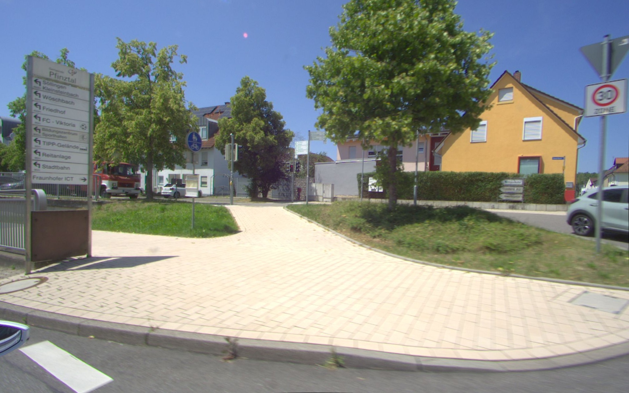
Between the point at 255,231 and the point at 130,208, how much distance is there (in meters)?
8.18

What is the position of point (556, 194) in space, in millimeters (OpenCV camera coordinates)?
(14148, -470, 18853)

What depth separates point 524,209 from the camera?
19664 mm

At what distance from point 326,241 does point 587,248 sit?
224 inches

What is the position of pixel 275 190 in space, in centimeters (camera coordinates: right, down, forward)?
(-401, -113, 3237)

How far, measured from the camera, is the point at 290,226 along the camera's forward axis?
36.1 feet

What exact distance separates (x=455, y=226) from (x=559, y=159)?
15.8 m

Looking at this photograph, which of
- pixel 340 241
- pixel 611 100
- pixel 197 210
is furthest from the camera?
pixel 197 210

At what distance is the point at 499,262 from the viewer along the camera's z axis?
602 centimetres

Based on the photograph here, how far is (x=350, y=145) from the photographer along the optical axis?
115ft

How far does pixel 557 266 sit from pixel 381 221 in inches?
182

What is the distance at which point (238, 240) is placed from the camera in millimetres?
8692

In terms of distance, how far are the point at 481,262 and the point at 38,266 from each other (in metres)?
8.30

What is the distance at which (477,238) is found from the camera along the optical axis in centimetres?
740

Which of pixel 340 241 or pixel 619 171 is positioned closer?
pixel 340 241

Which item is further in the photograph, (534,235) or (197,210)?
(197,210)

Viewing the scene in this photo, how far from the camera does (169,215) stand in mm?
12999

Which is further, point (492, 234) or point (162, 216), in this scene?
point (162, 216)

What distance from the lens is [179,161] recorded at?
34872mm

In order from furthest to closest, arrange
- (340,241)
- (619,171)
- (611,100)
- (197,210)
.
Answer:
(619,171) → (197,210) → (340,241) → (611,100)

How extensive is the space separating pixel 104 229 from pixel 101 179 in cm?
591

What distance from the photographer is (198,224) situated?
10.5 m

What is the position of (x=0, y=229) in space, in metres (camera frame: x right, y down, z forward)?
(-7.05, 0.57, 7.20)
